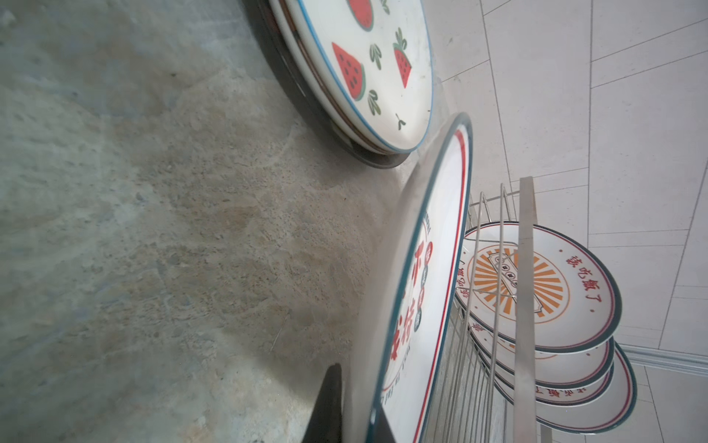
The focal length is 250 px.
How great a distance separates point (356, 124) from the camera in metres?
0.15

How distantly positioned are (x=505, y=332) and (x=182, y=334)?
12.33 inches

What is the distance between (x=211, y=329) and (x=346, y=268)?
10.3cm

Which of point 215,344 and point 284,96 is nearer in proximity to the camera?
point 215,344

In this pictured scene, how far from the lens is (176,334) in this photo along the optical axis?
4.29 inches

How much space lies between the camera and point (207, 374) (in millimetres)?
117

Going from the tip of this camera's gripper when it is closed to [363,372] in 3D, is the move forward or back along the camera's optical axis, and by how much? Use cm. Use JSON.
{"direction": "back", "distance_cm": 2.9}

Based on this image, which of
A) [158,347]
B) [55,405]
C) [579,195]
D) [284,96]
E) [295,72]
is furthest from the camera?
[579,195]

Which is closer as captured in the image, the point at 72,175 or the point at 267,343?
the point at 72,175

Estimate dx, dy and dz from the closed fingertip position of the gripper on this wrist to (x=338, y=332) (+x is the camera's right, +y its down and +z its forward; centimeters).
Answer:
(-0.2, 1.6, 9.0)

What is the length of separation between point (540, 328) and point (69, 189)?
0.39 m

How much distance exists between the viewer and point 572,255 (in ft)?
1.05

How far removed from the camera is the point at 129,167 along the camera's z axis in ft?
0.33

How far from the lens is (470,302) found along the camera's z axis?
0.977 feet

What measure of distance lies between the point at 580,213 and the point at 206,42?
27.30 inches

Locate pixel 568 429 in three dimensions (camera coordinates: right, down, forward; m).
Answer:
(0.319, 0.253, 0.345)

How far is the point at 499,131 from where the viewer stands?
48.2cm

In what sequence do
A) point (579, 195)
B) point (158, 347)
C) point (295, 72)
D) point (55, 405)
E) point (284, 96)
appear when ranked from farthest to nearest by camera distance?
point (579, 195) > point (284, 96) > point (295, 72) > point (158, 347) > point (55, 405)

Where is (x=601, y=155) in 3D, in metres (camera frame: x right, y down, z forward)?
(0.463, -0.134, 0.439)

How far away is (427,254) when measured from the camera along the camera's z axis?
0.577 feet

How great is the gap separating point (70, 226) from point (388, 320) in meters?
0.11

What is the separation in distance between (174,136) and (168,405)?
111mm

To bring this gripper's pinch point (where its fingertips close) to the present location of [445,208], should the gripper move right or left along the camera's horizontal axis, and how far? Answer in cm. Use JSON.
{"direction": "right", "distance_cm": 7.4}

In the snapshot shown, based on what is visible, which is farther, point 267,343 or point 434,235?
point 434,235

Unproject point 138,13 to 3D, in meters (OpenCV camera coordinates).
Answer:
(-0.087, -0.090, 0.106)

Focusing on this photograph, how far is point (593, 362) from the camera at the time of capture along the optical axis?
0.31 meters

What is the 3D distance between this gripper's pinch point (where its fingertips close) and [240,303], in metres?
0.07
